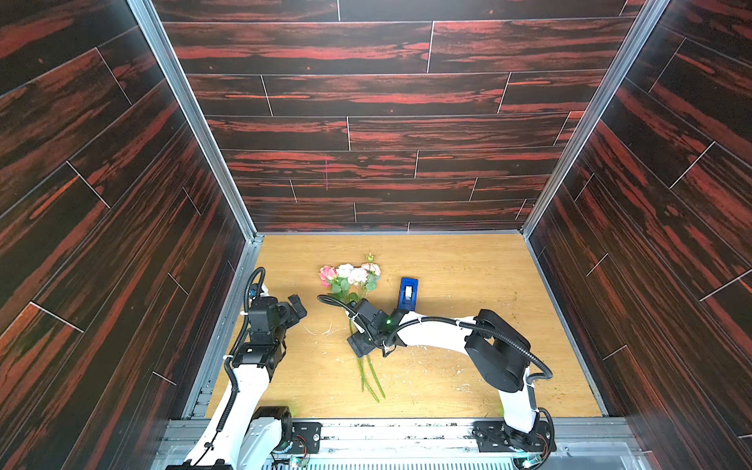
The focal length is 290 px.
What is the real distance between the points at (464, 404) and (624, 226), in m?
0.645
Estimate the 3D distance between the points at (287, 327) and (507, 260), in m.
0.875
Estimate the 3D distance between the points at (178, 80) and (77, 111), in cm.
31.3
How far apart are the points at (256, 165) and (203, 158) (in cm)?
16.0
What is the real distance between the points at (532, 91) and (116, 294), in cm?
116.4
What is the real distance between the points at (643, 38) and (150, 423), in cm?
154.0
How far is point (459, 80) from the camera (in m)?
0.784
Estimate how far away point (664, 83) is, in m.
0.666
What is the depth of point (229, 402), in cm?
48.7
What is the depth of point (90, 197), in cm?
56.8
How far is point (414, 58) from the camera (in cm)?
74.2
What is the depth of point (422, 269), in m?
1.104
